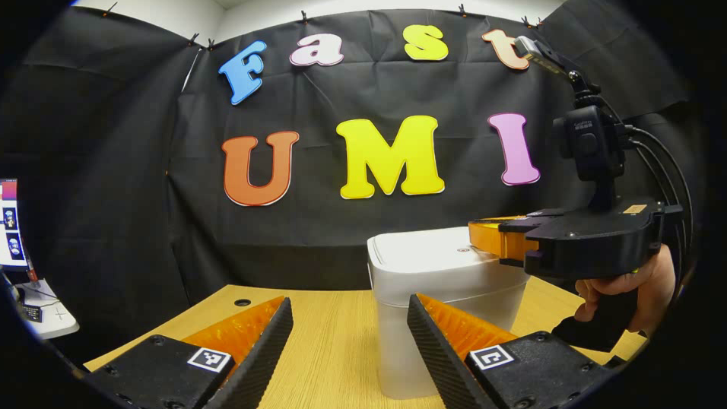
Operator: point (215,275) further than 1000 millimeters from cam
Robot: no
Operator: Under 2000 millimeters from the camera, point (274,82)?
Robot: yes
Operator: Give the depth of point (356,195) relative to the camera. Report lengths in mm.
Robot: approx. 730 millimeters
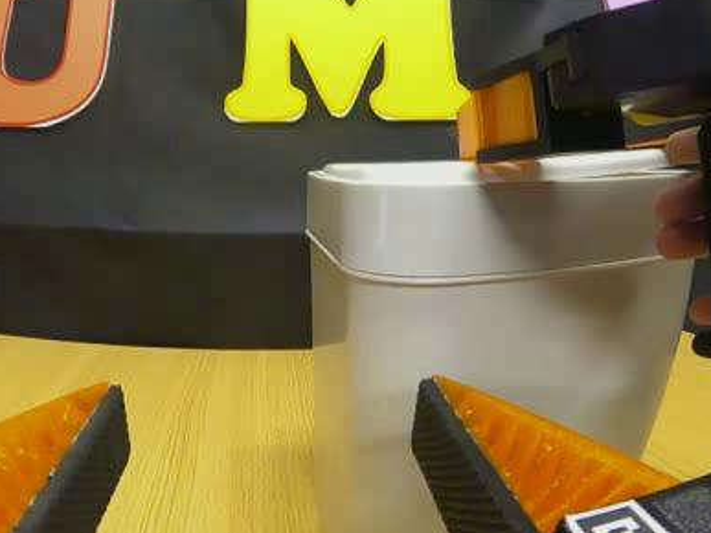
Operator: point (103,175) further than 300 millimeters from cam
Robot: yes
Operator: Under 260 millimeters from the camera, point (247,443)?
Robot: no
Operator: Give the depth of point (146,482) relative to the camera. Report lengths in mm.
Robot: approx. 391 millimeters
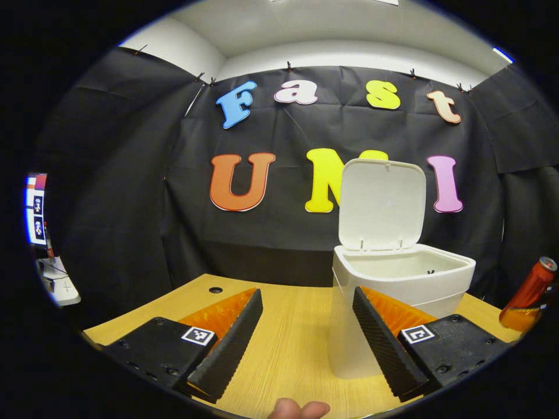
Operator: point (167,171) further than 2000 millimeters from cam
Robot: no
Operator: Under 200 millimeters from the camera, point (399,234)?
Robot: no
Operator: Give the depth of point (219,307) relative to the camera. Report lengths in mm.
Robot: approx. 107 millimeters
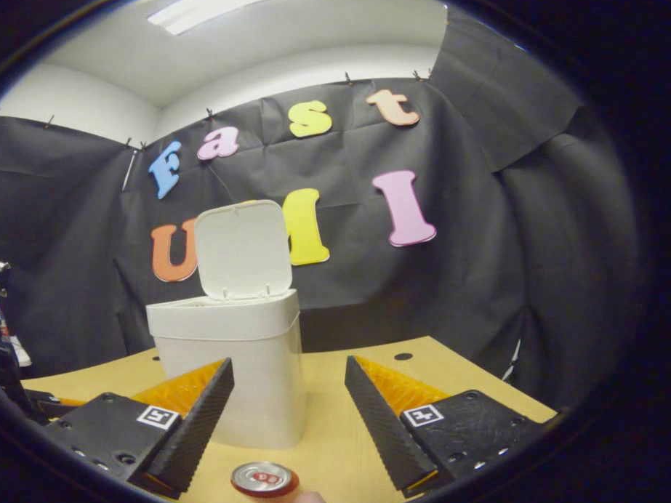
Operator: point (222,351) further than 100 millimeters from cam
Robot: yes
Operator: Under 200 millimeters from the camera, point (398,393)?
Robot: yes
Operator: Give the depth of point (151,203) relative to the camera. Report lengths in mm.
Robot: approx. 897 millimeters
